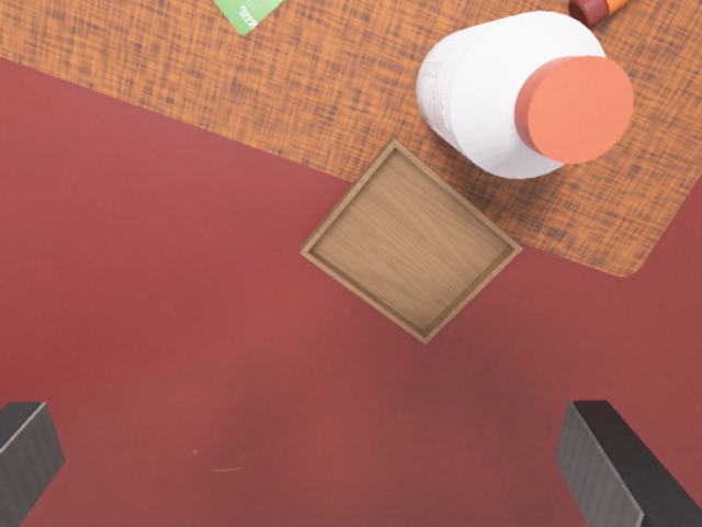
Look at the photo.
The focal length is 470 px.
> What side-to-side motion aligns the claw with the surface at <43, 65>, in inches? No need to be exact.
Left by 6 inches.
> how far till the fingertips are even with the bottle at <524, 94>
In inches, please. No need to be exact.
3 inches.
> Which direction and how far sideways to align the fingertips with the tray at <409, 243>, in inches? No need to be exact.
Right by 2 inches.
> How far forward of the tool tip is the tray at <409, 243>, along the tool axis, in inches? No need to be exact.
8 inches.
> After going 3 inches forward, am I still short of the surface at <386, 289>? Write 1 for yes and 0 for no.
1
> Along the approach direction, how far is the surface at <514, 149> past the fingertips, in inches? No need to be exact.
3 inches.
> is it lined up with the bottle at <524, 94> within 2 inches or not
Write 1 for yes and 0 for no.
0
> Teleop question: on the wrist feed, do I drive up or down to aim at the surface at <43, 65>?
Up.
